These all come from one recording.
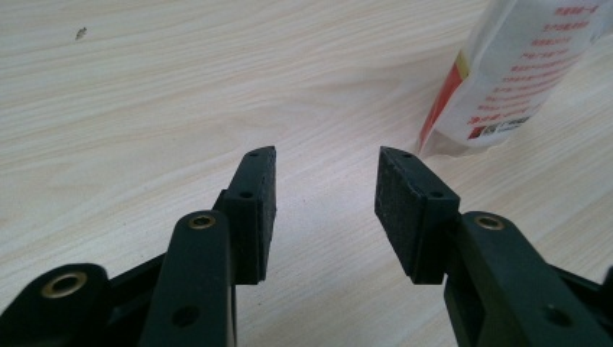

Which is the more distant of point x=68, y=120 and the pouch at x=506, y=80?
point x=68, y=120
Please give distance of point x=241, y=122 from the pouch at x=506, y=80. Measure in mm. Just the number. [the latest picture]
138
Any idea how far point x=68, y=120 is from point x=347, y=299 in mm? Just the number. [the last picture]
183
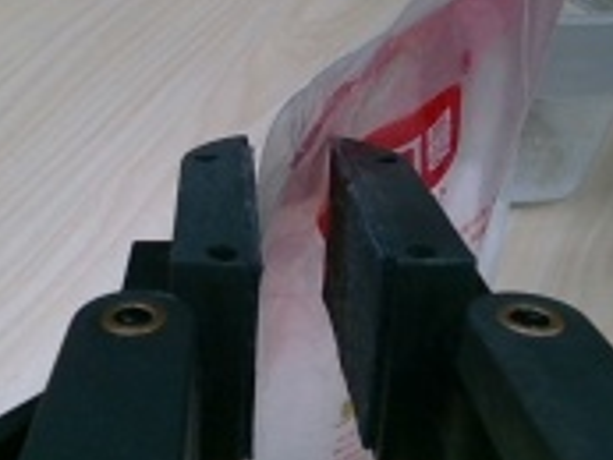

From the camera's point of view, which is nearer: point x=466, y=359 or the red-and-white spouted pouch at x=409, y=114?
point x=466, y=359
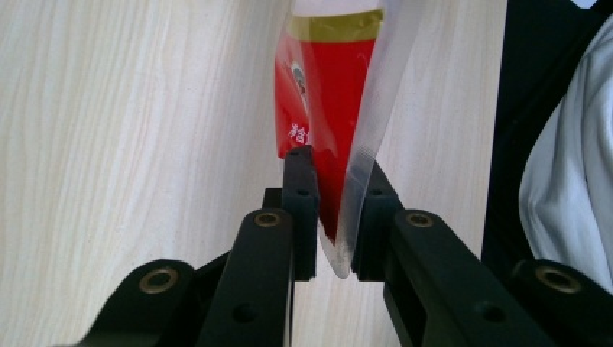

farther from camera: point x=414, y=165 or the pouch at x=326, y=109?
point x=414, y=165
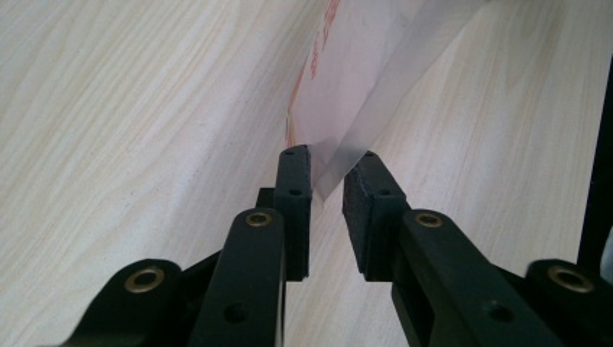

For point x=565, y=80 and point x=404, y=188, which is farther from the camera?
point x=565, y=80
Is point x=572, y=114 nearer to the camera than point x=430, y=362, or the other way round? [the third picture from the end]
point x=430, y=362
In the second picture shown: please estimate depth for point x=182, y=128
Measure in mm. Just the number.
372
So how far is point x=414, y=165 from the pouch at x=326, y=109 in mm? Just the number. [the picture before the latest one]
174
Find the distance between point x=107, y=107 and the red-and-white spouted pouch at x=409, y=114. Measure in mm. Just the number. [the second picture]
289
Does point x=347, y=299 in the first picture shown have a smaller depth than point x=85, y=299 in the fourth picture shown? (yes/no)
Yes.
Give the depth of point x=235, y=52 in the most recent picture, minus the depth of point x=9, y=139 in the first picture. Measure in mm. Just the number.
48
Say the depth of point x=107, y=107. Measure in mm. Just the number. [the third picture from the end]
378
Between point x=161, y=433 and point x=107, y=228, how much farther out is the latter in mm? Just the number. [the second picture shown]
270
